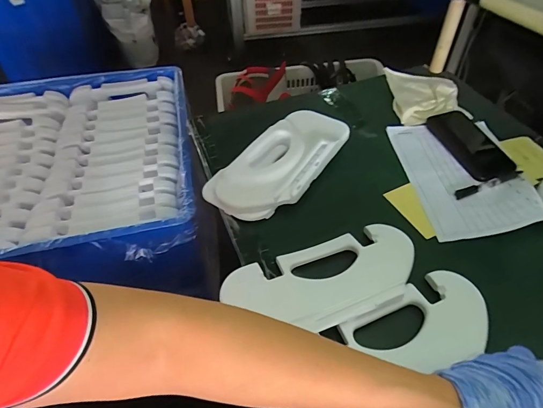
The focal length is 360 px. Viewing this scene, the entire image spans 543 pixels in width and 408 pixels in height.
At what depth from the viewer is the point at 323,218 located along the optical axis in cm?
56.7

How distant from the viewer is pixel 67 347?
20.2 centimetres

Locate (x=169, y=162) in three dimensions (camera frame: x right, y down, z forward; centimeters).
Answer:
(-20.8, -8.4, 72.4)

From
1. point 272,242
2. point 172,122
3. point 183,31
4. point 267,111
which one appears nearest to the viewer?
point 272,242

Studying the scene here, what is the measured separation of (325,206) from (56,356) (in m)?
0.45

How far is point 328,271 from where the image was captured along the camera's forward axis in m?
0.46

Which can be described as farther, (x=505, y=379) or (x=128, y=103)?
(x=128, y=103)

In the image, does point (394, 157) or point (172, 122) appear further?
point (172, 122)

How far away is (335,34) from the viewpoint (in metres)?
2.35

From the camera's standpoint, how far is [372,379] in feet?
0.86

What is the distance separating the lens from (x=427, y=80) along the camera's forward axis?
777mm

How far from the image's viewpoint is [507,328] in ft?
1.39

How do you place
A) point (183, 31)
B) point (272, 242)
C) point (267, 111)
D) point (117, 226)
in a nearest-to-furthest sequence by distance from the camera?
point (272, 242)
point (117, 226)
point (267, 111)
point (183, 31)

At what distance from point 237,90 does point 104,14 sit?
1.77 meters

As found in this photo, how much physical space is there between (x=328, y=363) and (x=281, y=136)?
42.8 cm

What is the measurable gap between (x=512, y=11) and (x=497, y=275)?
1.722 ft

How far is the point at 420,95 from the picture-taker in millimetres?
736

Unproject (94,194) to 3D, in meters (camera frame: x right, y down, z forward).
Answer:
(-0.326, -0.017, 0.655)

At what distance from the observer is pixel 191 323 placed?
257 millimetres

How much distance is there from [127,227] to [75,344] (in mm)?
388

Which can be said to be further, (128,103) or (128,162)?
(128,103)

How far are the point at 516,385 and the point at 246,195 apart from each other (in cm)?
37.9

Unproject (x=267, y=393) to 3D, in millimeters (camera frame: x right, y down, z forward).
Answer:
(-3, 140, 263)
